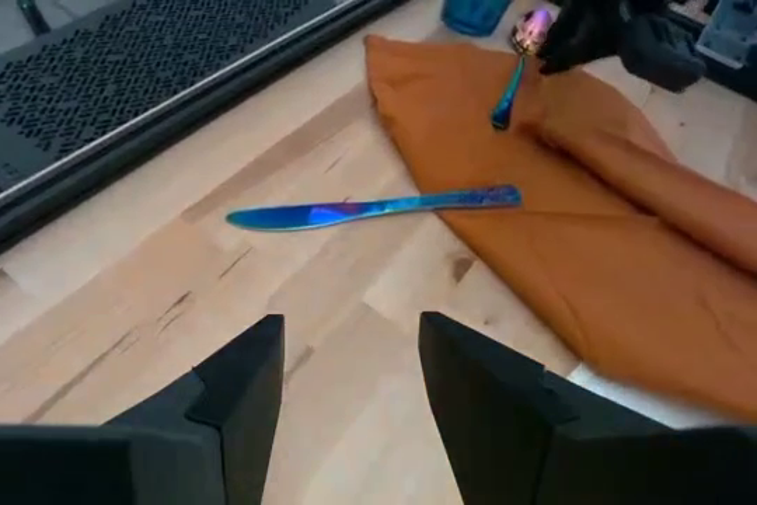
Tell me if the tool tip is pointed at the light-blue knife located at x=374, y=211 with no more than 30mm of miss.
No.
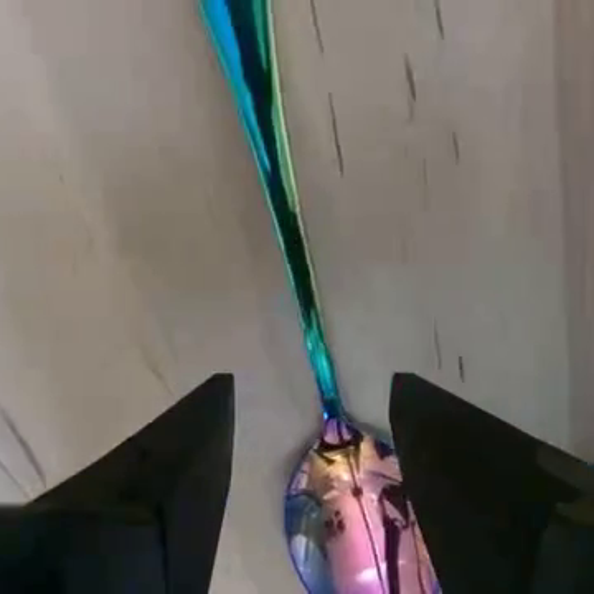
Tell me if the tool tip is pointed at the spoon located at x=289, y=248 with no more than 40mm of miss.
Yes.
